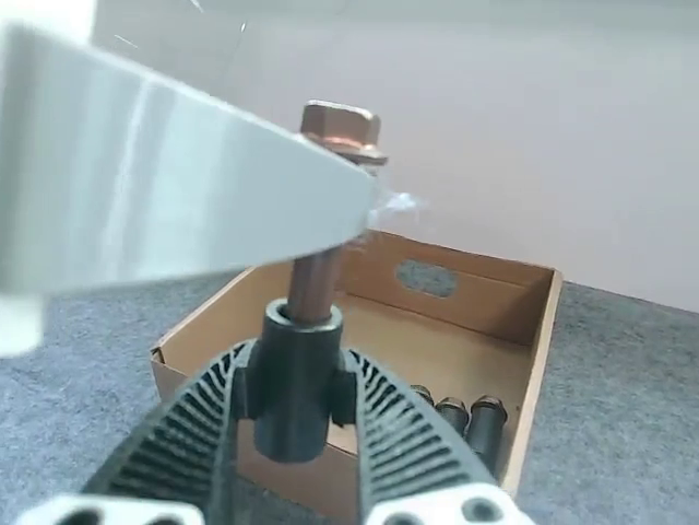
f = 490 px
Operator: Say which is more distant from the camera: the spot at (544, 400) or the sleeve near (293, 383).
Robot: spot at (544, 400)
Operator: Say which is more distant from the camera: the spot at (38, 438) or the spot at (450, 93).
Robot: spot at (450, 93)
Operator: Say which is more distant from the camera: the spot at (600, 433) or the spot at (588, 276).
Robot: spot at (588, 276)
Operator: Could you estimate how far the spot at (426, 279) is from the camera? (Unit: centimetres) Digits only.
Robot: 41
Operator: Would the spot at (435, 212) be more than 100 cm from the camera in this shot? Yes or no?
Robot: no
